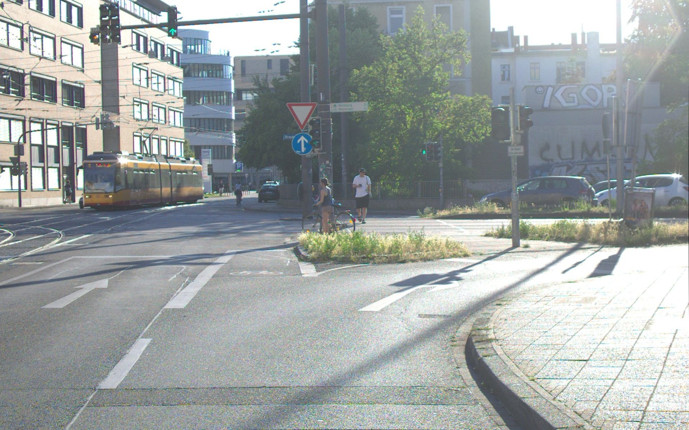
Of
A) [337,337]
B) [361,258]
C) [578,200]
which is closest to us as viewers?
[337,337]

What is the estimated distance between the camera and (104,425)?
796cm

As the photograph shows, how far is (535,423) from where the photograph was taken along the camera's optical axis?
304 inches

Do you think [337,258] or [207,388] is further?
[337,258]

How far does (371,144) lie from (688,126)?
15507mm

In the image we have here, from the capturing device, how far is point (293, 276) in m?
20.2

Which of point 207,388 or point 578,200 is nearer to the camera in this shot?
point 207,388

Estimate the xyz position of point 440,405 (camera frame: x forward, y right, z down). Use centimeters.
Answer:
(862, 69, 136)

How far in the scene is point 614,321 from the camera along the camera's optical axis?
12.4m

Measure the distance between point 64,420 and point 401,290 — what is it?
32.3 feet

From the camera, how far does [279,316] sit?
46.3ft

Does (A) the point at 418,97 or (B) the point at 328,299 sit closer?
(B) the point at 328,299

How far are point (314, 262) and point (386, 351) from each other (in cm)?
1189

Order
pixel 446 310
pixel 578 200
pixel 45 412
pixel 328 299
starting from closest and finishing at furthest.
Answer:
pixel 45 412 < pixel 446 310 < pixel 328 299 < pixel 578 200

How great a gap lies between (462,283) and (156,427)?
36.7 feet

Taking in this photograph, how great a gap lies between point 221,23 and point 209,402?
1029 inches

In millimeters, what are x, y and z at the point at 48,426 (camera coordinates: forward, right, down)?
(7862, -1879, 1372)

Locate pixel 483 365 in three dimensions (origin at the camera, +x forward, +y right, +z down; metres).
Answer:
(10.53, 1.21, 1.32)

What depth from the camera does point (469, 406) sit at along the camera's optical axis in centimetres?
864

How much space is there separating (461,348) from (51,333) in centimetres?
419

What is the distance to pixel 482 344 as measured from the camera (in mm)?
11030

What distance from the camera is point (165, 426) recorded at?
785cm

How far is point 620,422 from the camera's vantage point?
24.0 feet
